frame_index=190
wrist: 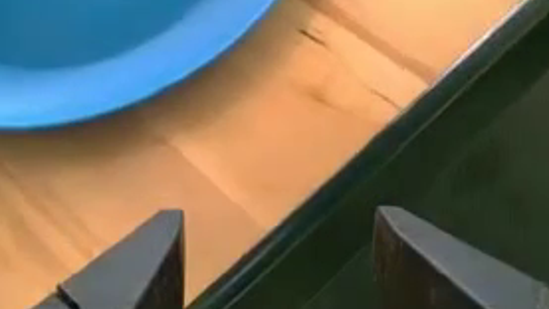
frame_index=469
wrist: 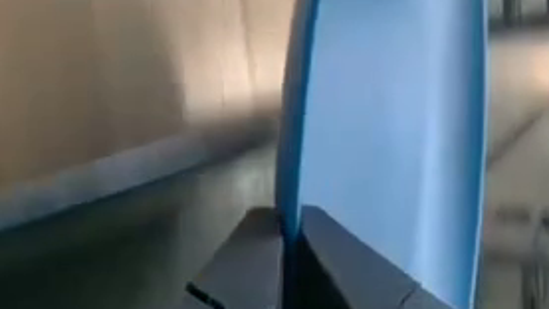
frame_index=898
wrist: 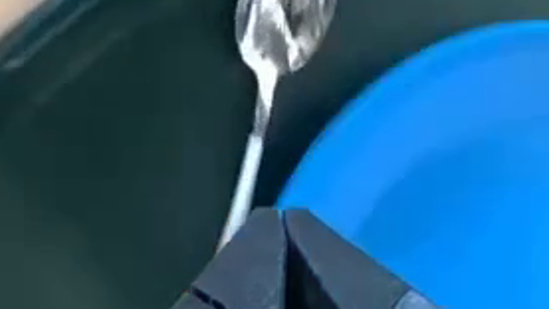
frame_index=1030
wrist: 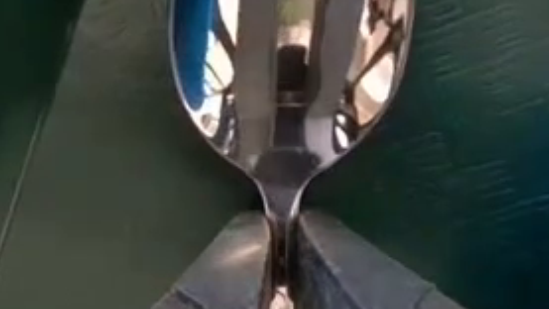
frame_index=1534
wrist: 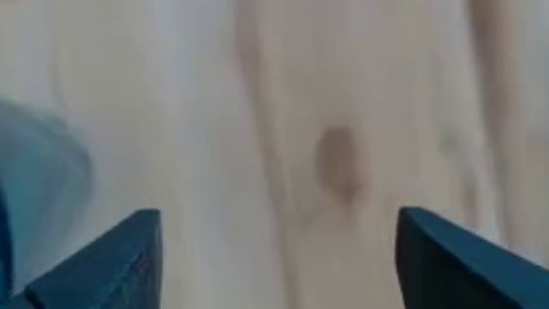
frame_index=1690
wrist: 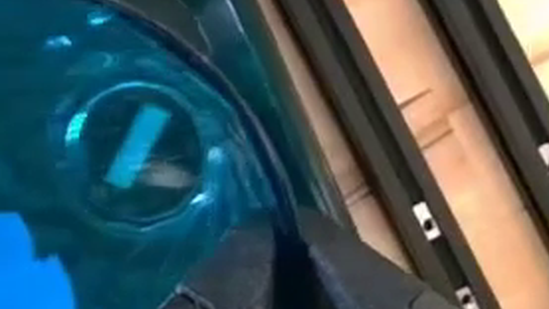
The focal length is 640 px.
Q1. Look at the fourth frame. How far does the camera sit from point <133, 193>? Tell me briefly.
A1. The camera is 4.5 in from point <133, 193>.

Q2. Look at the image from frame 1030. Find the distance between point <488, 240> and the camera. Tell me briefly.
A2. I'd estimate 4.6 in.

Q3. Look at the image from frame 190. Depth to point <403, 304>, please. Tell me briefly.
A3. 3.7 in.

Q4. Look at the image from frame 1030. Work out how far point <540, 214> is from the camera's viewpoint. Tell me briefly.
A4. Depth: 4.5 in.

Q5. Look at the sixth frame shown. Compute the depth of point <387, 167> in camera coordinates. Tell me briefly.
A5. Roughly 9.9 in.

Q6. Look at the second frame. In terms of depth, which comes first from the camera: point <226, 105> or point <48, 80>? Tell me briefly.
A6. Point <48, 80> is closest.

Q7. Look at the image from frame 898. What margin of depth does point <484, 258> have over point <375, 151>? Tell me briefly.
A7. Looks like 1.4 in.

